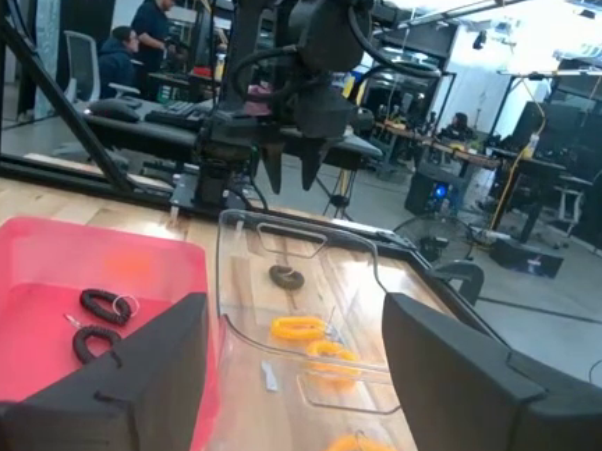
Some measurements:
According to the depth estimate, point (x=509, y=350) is 7.9 cm from the camera.
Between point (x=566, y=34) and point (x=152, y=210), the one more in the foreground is point (x=152, y=210).
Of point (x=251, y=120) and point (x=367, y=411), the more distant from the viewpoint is point (x=251, y=120).
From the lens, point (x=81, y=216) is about 62.4 cm away.
